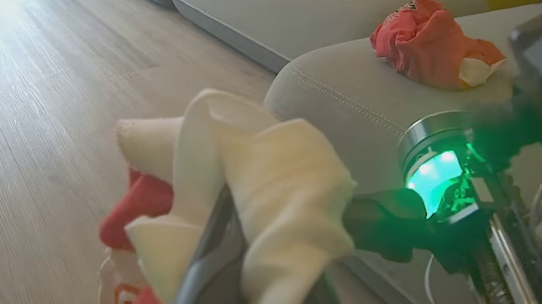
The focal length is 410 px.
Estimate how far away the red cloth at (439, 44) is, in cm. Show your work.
Real span ≈ 9.9 cm
Endpoints: (412, 79), (456, 22)
Span in pixels = √((456 - 412)² + (79 - 22)²) = 72 px
Depth = focal length × real span / span in pixels = 410 × 9.9 / 72 = 56.4 cm
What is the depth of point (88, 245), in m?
0.78
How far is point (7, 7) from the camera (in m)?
1.83
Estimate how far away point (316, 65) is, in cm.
69.7
